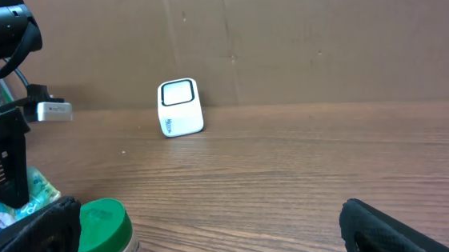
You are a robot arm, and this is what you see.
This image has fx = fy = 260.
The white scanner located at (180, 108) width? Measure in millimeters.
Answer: 89
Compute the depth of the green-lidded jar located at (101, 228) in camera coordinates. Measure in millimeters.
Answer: 237
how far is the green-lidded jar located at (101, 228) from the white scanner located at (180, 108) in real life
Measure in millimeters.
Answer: 323
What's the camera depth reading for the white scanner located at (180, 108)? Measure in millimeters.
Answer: 536
